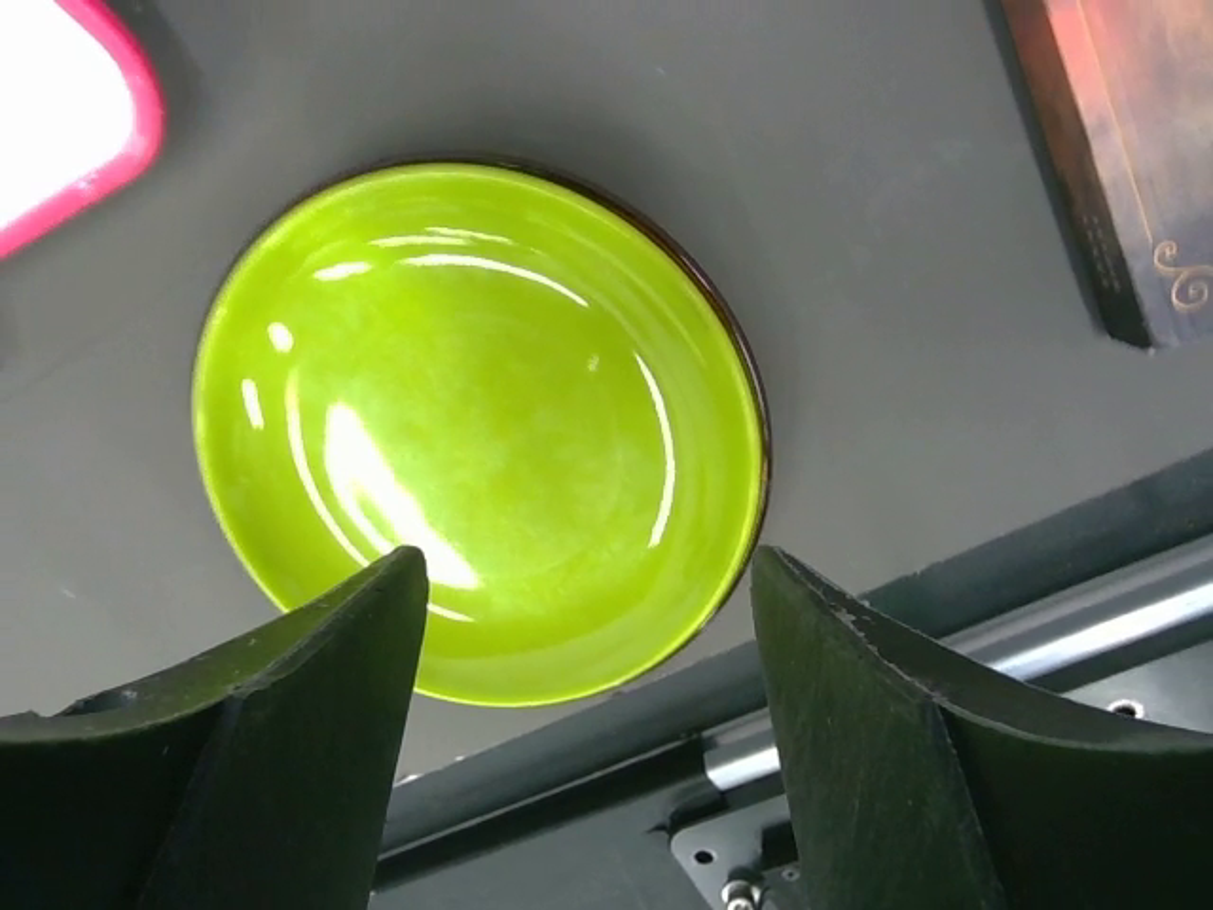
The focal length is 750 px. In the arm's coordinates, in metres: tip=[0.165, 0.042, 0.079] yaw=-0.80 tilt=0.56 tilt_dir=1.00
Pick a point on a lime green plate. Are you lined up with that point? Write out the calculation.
Lime green plate: pixel (461, 361)
Going straight down, the gripper lands at: (620, 467)
Offset right in the picture ≈ -0.042 m
Offset up in the picture ≈ 0.028 m
Picture right, in the arm's axes = (cos(yaw), sin(yaw)) = (cos(-0.80), sin(-0.80)) = (0.697, -0.717)
Picture up, in the arm's axes = (-sin(yaw), cos(yaw)) = (0.717, 0.697)
Move = offset right * picture right + offset up * picture up = -0.042 * (0.697, -0.717) + 0.028 * (0.717, 0.697) = (-0.009, 0.050) m
Goal = tip + move = (0.165, 0.042) + (-0.009, 0.050) = (0.156, 0.092) m
Distance to move = sqrt((-0.009)^2 + 0.050^2) = 0.051 m
Lined up (within 0.02 m)? 0.051 >= 0.02, so no
